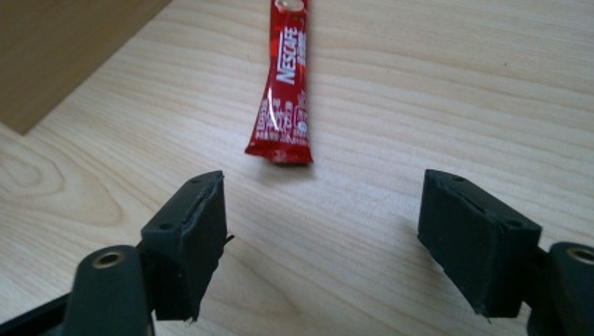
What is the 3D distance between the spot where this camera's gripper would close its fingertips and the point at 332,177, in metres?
0.01

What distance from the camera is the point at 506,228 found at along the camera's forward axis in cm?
6.0

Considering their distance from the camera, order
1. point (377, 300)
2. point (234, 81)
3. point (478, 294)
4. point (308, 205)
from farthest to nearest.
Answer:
point (234, 81)
point (308, 205)
point (377, 300)
point (478, 294)

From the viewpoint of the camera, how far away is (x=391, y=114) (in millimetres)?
138

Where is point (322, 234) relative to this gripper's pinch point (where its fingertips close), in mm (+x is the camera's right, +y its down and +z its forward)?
(1, 18, 1)

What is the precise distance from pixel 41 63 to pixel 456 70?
20.3cm

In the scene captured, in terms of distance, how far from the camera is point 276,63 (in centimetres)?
13.8

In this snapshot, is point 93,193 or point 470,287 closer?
point 470,287

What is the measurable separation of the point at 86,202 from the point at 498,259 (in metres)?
0.15

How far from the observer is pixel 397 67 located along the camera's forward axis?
0.15 meters

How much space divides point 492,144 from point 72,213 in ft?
0.58

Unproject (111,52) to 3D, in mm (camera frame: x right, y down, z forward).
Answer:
(-109, -68, 179)

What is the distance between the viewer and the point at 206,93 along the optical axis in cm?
15.7

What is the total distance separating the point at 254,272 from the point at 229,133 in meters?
0.07

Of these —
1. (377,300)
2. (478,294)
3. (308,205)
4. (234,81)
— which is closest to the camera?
(478,294)

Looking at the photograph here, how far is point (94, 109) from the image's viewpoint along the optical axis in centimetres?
15.8

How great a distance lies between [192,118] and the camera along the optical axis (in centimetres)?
14.9

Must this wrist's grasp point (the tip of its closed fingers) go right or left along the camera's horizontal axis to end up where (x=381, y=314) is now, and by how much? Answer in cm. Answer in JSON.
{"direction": "right", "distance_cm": 1.8}

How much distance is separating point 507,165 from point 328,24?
118mm

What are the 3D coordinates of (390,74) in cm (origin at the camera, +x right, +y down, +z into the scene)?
(4.6, -4.6, 15.0)

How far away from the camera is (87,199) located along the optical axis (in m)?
0.13

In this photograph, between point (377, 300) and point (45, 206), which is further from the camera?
point (45, 206)

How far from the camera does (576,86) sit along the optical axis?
5.33 inches

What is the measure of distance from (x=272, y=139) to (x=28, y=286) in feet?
0.35

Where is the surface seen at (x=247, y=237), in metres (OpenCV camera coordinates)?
(-0.019, 0.026, 0.114)

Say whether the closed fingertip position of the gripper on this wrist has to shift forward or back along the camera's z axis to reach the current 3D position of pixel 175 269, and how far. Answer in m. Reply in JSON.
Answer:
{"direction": "back", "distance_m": 0.050}
